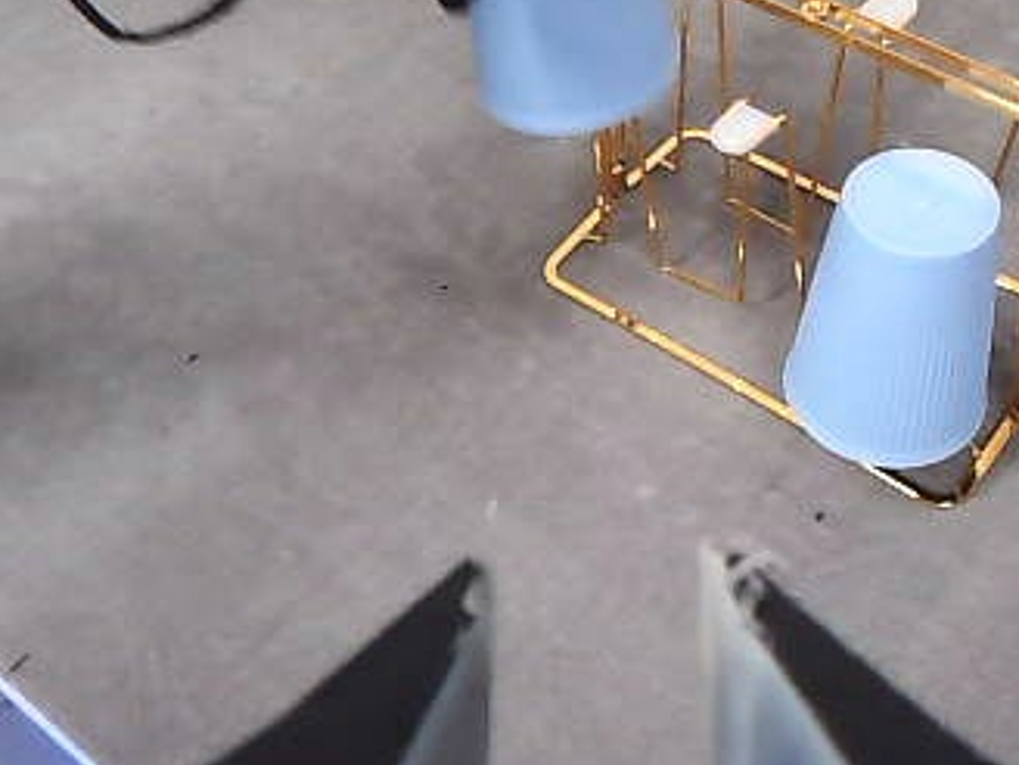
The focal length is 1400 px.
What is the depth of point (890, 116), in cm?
72.3
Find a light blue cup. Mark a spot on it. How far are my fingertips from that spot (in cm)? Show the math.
Where the fingertips would meet: pixel (632, 658), depth ≈ 12.3 cm
Light blue cup: pixel (890, 359), depth ≈ 50.6 cm
Ahead = object depth - fingertip depth = 50.6 - 12.3 = 38.3 cm
Right of the fingertips ≈ 9.6 cm
Down from the fingertips ≈ -1.6 cm
Straight-line distance = sqrt(ahead^2 + right^2 + down^2) = sqrt(38.3^2 + 9.6^2 + (-1.6)^2) = 39.5 cm
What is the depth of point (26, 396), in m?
0.637
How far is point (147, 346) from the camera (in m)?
0.653
